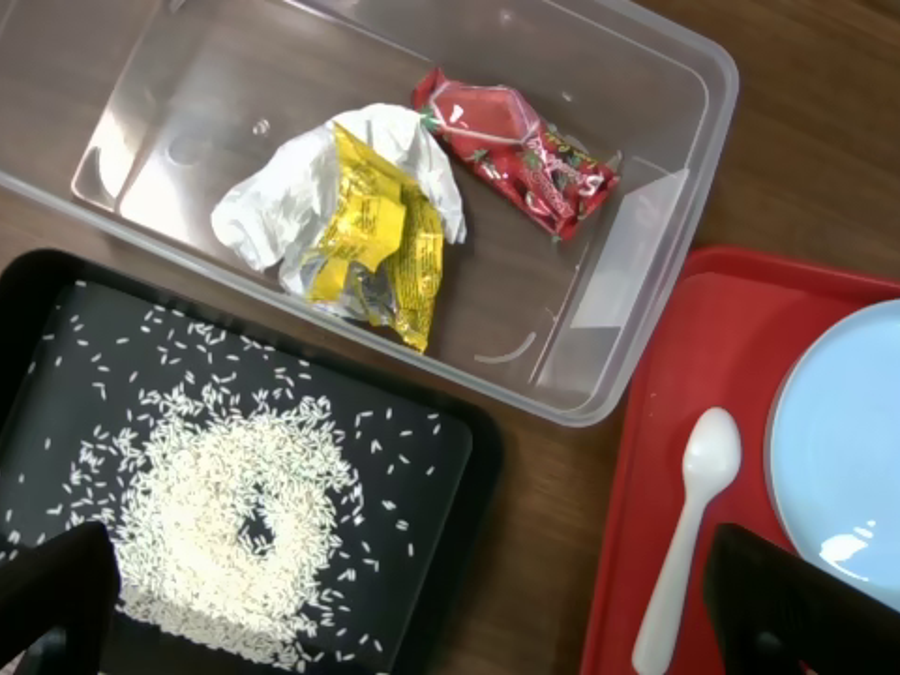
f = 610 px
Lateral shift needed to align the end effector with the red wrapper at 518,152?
Just about 5.7 cm right.
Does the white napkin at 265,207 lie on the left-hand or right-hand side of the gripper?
Left, that's it.
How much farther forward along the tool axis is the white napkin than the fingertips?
Roughly 24.5 cm ahead of the tips.
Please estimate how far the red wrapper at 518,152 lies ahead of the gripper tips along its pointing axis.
27.7 cm or so.
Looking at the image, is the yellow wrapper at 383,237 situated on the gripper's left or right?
left
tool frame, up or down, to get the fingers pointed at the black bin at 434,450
The gripper should go down.
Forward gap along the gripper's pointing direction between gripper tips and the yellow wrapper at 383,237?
Something like 22.4 cm.
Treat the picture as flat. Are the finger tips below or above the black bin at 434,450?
In the picture, the finger tips are below the black bin at 434,450.
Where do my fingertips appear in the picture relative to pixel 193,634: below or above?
In the picture, the fingertips are above pixel 193,634.
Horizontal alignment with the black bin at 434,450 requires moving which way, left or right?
right
